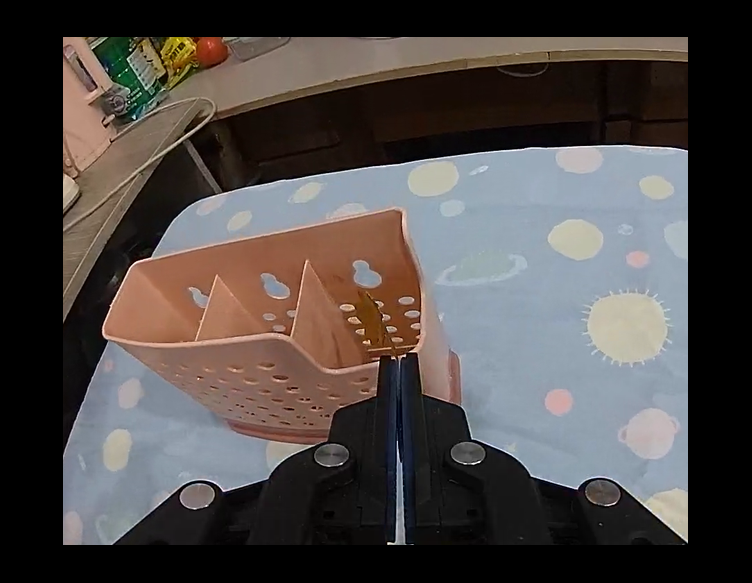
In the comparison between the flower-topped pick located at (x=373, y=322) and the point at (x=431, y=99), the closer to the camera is the flower-topped pick located at (x=373, y=322).
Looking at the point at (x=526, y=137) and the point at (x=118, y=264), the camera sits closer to the point at (x=118, y=264).
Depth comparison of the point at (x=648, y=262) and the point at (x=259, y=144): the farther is the point at (x=259, y=144).
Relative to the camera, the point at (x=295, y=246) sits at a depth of 23cm.
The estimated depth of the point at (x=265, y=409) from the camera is 26cm.
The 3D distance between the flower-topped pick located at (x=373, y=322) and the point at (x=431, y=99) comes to 53cm.
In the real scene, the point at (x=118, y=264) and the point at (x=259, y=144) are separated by 38cm, point to point.
